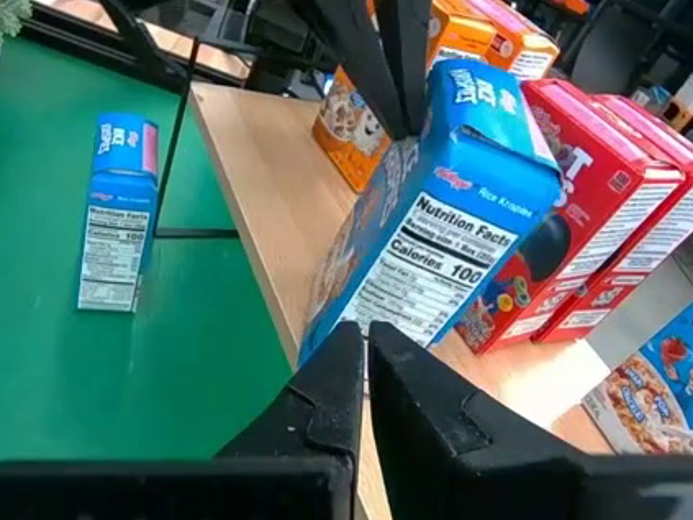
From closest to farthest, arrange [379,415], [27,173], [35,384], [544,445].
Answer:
[544,445]
[379,415]
[35,384]
[27,173]

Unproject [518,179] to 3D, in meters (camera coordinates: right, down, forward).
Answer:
(0.051, -0.024, 0.160)

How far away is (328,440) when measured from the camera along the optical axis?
0.061 m

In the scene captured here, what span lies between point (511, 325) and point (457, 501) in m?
0.217

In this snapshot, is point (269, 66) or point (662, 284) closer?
point (269, 66)

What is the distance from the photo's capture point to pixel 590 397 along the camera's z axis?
0.914ft

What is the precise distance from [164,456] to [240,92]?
10.11 inches

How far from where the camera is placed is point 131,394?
0.344 meters

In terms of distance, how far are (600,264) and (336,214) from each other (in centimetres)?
14.7

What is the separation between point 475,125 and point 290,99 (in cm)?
28.2

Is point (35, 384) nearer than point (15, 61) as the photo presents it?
Yes

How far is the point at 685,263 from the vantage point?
3.170m

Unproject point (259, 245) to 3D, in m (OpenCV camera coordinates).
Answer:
(-0.045, -0.008, 0.275)

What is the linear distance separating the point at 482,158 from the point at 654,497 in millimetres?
130

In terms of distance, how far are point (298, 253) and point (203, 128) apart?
121 millimetres

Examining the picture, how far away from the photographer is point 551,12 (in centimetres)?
371.0

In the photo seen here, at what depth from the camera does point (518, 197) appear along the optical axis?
16.3cm

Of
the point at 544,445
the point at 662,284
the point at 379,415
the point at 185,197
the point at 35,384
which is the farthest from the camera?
the point at 662,284

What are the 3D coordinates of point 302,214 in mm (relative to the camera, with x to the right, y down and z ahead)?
(-26, -27, 312)

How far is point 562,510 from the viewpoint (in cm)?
3.9

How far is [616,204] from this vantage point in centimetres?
21.9

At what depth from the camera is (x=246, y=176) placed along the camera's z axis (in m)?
0.317

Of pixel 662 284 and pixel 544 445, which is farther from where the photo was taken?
pixel 662 284
